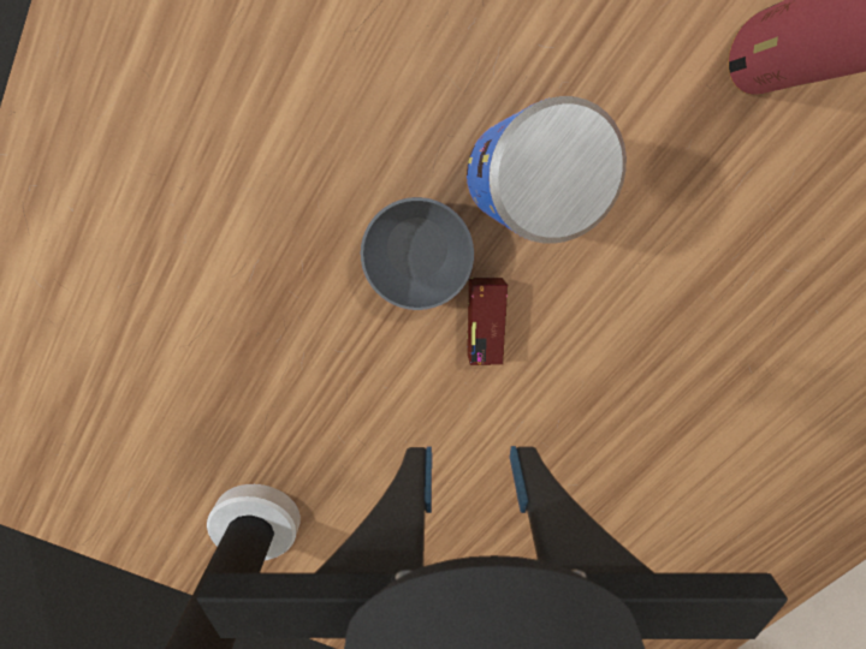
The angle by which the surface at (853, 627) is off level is 90 deg.
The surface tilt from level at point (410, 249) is 0 deg.
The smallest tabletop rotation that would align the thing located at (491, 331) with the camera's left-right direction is 89 deg.
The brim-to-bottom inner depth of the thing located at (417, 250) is 0.03 meters.
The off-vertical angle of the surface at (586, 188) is 90 deg.
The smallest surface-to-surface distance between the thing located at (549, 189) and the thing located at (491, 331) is 0.05 meters.
